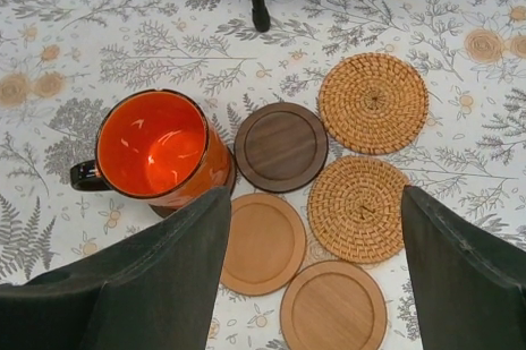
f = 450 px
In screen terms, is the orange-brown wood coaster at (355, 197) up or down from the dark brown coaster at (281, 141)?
down
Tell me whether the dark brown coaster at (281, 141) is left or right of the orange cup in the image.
right
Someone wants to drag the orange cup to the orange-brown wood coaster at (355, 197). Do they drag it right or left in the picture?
right
